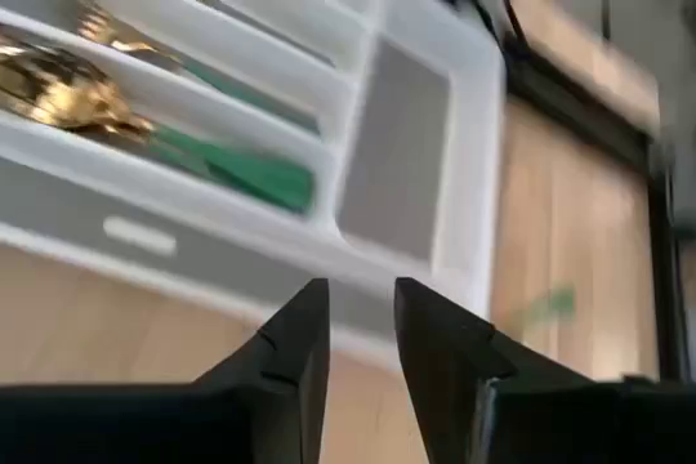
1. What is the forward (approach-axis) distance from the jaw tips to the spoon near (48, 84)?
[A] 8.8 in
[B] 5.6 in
[B] 5.6 in
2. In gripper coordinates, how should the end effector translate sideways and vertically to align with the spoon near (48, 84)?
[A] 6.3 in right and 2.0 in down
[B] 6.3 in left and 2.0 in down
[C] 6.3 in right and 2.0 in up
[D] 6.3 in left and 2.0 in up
[D] 6.3 in left and 2.0 in up
